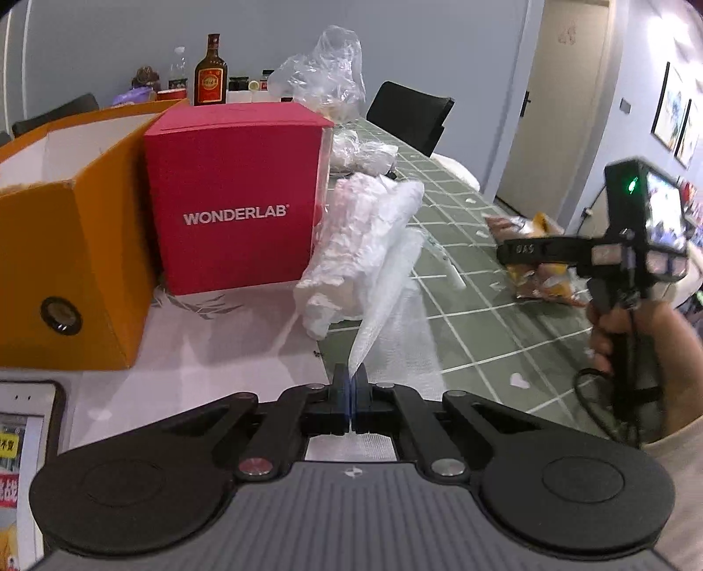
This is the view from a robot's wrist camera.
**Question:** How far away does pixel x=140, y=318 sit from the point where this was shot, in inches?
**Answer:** The picture puts pixel x=140, y=318 at a depth of 7.0 inches.

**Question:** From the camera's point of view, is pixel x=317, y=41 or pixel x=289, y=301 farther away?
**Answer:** Between pixel x=317, y=41 and pixel x=289, y=301, the one that lies farther from the camera is pixel x=317, y=41.

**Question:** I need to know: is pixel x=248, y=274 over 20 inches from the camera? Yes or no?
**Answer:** no

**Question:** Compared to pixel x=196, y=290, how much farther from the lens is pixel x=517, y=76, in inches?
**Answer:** In this image, pixel x=517, y=76 is behind pixel x=196, y=290 by roughly 36.6 inches.

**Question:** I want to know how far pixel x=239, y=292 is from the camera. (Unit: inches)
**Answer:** The camera sees pixel x=239, y=292 at a depth of 8.9 inches.

